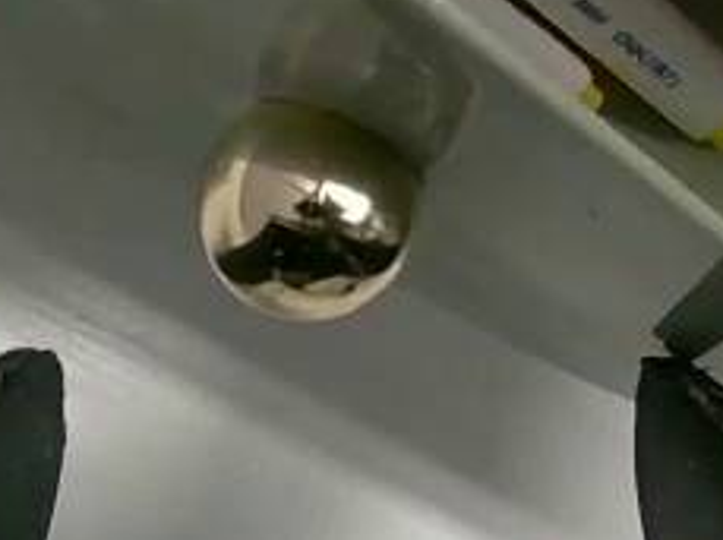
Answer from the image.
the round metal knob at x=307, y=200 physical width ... 21 mm
